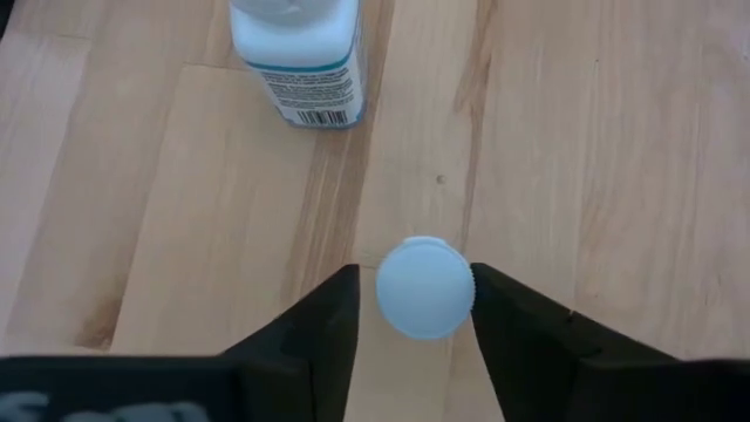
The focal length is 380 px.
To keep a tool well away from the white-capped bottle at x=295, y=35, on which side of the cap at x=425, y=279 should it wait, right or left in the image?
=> right
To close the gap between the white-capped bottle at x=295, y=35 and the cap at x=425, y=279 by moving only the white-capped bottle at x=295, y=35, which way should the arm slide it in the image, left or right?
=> right
